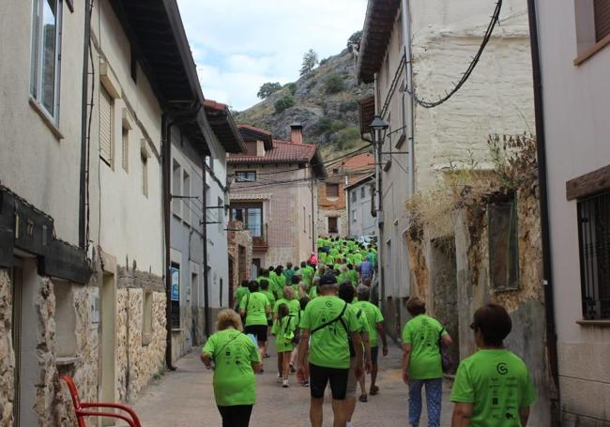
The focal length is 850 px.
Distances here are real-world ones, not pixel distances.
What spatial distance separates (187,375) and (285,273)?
26.5 feet

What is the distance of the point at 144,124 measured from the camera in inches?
545

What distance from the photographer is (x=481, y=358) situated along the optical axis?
4.76 m

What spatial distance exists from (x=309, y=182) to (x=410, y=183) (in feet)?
103

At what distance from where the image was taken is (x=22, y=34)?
247 inches

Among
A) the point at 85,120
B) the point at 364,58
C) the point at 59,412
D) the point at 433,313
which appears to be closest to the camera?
the point at 59,412

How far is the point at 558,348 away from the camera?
27.9ft

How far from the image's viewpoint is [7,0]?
5852mm

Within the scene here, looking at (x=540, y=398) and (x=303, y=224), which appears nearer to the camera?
(x=540, y=398)

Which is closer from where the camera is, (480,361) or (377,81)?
(480,361)

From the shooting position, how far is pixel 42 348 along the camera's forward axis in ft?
22.4

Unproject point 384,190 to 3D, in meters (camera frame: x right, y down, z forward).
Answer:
(2.25, -0.67, 24.03)

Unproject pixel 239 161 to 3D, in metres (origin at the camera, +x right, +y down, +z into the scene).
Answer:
(-3.38, -2.68, 43.88)

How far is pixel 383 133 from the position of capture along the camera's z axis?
77.8ft

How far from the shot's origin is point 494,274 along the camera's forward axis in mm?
10852

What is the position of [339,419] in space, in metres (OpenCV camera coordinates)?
(0.34, 2.05, 8.44)

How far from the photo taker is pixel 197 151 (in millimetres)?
21953

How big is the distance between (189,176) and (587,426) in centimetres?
1380

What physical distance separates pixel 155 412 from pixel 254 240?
111ft

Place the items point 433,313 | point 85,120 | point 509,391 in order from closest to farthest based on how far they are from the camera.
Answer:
1. point 509,391
2. point 85,120
3. point 433,313

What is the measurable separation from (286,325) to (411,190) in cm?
442

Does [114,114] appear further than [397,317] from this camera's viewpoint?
No

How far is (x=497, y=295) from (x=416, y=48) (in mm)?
7769
